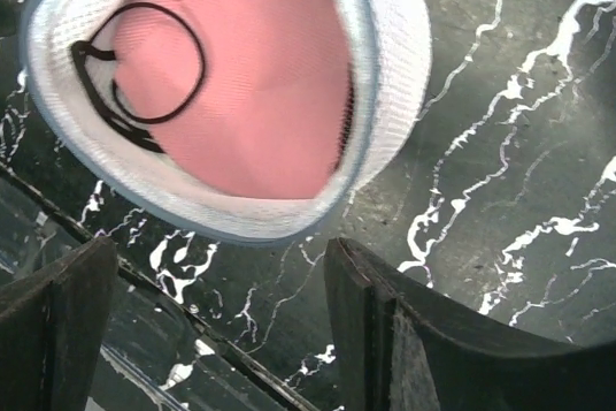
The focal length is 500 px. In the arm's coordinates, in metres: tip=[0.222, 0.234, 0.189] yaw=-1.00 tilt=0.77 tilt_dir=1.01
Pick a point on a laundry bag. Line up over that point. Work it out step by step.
Laundry bag: pixel (226, 39)
Where the gripper would land: (256, 219)
Offset right in the picture ~ -0.040 m
Offset up in the picture ~ 0.069 m
Picture right, in the arm's axes = (cos(yaw), sin(yaw)) = (cos(-1.00), sin(-1.00)) = (0.540, -0.841)
Picture up, in the arm's axes = (-sin(yaw), cos(yaw)) = (0.841, 0.540)
Move = offset right * picture right + offset up * picture up = -0.040 * (0.540, -0.841) + 0.069 * (0.841, 0.540) = (0.036, 0.071) m
Target = tip + move = (0.222, 0.234) + (0.036, 0.071) = (0.258, 0.305) m
Distance to move = sqrt(0.036**2 + 0.071**2) = 0.080 m
Lined up before moving (within 0.02 m)? 0.080 >= 0.02, so no
